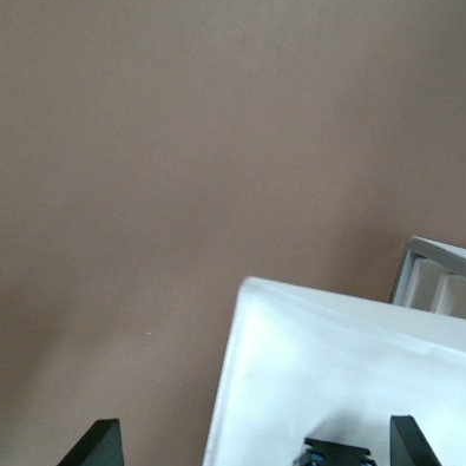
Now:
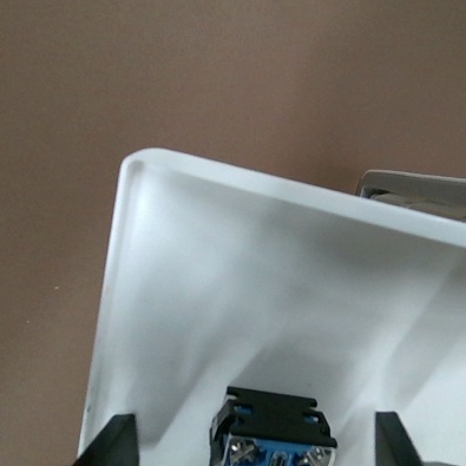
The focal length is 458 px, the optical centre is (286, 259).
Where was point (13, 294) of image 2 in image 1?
[113, 336]
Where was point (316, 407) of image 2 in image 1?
[370, 456]
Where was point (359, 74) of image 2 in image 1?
[404, 152]
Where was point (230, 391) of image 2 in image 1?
[307, 441]
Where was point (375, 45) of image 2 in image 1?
[419, 127]
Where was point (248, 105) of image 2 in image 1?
[309, 181]
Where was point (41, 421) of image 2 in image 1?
[130, 443]
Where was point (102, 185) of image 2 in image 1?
[187, 248]
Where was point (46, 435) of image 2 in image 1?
[133, 455]
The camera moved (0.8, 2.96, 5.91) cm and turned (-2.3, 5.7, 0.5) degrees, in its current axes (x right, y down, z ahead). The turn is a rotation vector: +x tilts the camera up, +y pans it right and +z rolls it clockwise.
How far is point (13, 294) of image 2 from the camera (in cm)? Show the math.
Same point in image 1: (113, 336)
Lens distortion: small
Corrected for the turn = (113, 336) rotated by (2.3, -5.7, -0.5) degrees = (61, 322)
Parallax in x = 61 − 13 = 48 px
Pixels from centre = 61 − 286 = -225 px
Depth = (focal length × move right − pixels from centre × move ahead) ÷ parallax = (458 × 0.8 − (-225) × 5.91) ÷ 48 = (366.4 − (-1329.75)) ÷ 48 = 1696.15 ÷ 48 = 35.3 cm
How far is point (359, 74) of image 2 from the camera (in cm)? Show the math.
Same point in image 1: (404, 152)
Lens distortion: small
Corrected for the turn = (404, 152) rotated by (2.3, -5.7, -0.5) degrees = (356, 134)
Parallax in y = 134 − 74 = 60 px
Pixels from centre = 134 − 259 = -125 px
Depth = (focal length × move down − pixels from centre × move ahead) ÷ parallax = (458 × 2.96 − (-125) × 5.91) ÷ 60 = (1355.68 − (-738.75)) ÷ 60 = 2094.43 ÷ 60 = 34.9 cm
